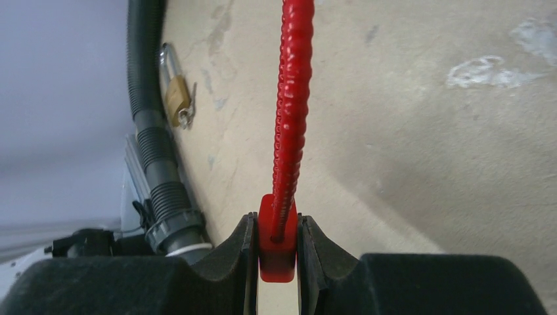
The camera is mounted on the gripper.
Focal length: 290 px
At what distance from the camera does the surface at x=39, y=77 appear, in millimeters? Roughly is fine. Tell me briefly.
I'd estimate 506 mm.
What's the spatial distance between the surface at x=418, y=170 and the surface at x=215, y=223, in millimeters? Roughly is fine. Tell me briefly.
The distance is about 253 mm.
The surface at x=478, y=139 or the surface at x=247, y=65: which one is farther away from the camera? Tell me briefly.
Farther: the surface at x=247, y=65
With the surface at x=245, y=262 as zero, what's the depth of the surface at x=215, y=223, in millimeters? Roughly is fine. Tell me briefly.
Around 250 mm deeper.
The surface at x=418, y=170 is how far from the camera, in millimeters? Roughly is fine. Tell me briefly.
Roughly 149 mm.
